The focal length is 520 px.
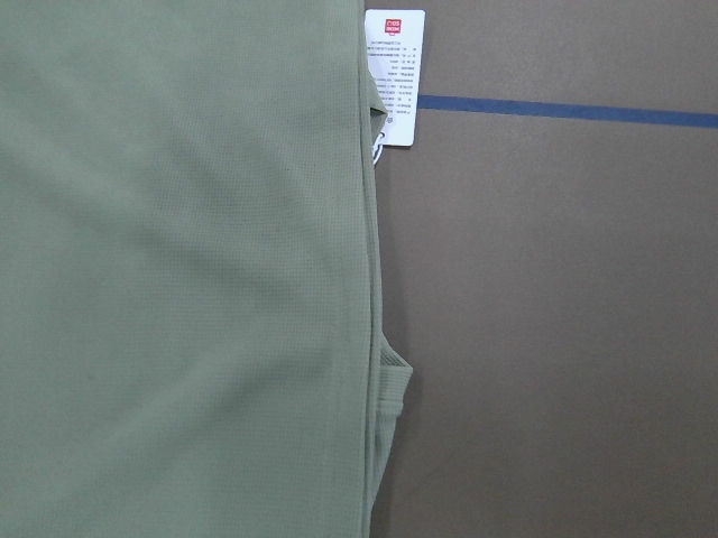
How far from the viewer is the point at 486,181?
1.043 feet

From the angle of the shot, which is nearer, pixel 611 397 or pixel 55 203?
pixel 611 397

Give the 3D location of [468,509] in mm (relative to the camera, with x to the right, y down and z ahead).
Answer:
(55, 124, 266)

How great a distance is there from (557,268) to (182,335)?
0.714 ft

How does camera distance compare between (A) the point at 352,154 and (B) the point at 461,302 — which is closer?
(B) the point at 461,302

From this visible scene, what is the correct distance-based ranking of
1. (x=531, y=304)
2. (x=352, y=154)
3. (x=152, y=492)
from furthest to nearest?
(x=352, y=154), (x=531, y=304), (x=152, y=492)

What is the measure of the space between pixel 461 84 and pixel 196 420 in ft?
0.851

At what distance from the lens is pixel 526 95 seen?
0.334 m

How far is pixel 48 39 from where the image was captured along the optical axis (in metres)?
0.353

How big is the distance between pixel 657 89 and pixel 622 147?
0.168 ft

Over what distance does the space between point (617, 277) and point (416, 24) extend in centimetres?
20.9

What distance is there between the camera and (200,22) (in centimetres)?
35.5

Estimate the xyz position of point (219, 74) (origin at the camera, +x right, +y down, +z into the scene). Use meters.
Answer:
(-0.093, -0.127, 0.340)

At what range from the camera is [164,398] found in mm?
279

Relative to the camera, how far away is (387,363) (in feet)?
0.939

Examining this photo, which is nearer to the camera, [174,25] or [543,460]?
[543,460]

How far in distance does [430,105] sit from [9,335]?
284mm

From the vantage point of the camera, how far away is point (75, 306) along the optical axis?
0.297 metres

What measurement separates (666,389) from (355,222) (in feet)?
0.638

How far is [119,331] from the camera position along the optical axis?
0.961 feet

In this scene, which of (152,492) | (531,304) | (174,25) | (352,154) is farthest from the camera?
(174,25)

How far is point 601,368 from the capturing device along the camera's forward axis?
285 mm

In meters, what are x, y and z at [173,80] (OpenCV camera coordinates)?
(-0.122, -0.123, 0.339)
